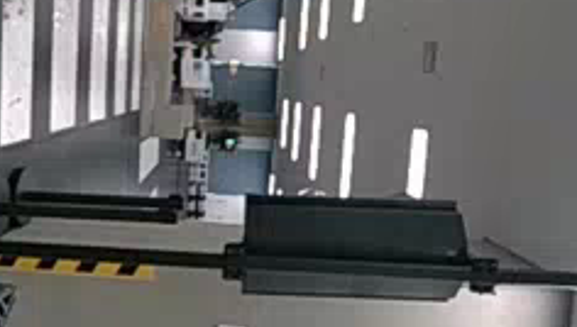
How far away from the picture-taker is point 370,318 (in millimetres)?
2557

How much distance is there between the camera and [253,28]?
35.982ft

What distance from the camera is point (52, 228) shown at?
2667 mm

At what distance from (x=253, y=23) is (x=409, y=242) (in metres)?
9.78

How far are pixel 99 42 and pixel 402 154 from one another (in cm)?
285.9

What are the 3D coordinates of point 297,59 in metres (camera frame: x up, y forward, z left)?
(1.943, 9.912, -0.132)

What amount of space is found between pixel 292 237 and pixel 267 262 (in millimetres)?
114

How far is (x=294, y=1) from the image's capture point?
32.818ft

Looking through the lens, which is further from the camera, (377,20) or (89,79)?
(377,20)

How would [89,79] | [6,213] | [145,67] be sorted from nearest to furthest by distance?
[6,213], [89,79], [145,67]

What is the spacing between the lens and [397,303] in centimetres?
256.3

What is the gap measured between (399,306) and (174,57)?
7.59 metres

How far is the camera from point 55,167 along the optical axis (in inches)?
128.87

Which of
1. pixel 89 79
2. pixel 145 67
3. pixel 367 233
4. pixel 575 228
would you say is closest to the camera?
pixel 367 233

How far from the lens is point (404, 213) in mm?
1827

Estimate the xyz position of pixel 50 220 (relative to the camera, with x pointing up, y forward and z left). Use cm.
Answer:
(-32.1, 277.4, 131.1)

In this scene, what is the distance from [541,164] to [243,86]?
8619 mm

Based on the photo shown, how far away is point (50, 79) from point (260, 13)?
833.9cm

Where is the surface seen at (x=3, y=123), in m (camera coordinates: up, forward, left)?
(0.196, 2.416, 1.395)

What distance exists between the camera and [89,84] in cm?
399.7

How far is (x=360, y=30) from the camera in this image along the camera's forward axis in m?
6.82

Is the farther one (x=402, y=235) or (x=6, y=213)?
(x=6, y=213)

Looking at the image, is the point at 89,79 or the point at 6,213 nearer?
the point at 6,213
